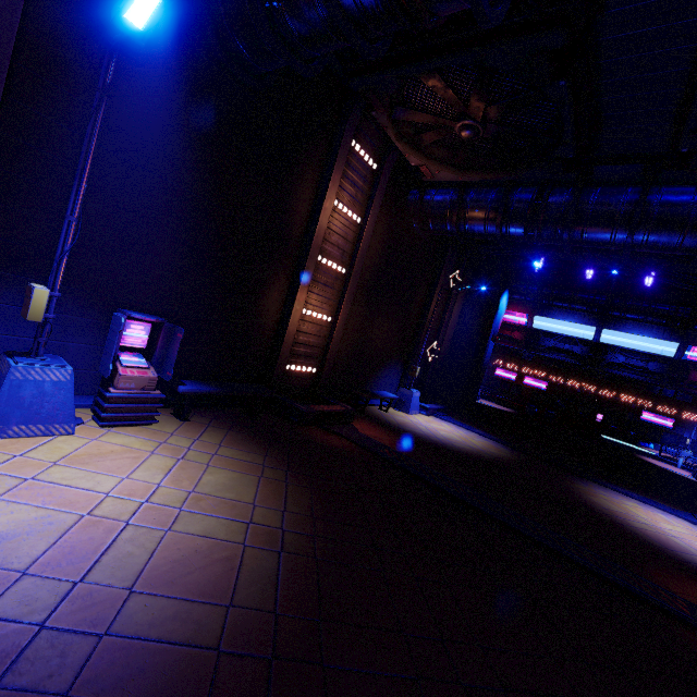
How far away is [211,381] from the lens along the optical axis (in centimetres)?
805

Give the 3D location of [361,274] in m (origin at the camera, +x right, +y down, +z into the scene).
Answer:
(0.45, -2.64, 12.49)

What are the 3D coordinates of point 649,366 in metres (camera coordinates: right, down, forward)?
(23.07, 1.38, 26.70)

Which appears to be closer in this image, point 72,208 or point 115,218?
point 72,208

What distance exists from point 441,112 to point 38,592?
11091 millimetres

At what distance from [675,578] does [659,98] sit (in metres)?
9.74

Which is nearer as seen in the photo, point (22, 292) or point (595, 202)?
point (22, 292)

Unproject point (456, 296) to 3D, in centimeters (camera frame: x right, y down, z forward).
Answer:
(579, -276, 1862)

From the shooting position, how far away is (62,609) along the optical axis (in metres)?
2.80

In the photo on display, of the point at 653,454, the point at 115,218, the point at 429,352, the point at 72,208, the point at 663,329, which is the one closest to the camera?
the point at 72,208

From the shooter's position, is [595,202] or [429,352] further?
[429,352]

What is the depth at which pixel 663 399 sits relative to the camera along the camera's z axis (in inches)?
1412

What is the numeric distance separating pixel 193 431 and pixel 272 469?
1873mm

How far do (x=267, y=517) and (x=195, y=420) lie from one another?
3477mm

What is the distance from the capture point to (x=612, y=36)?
20.9 ft

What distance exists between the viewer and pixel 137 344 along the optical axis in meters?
6.63

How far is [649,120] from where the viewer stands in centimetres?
791

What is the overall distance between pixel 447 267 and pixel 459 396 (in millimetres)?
12282

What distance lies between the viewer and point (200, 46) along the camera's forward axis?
673 centimetres

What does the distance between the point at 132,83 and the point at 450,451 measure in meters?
11.8

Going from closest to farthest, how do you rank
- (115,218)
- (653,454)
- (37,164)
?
(37,164) < (115,218) < (653,454)

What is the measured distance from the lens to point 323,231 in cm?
997

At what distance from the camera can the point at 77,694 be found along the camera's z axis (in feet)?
7.53
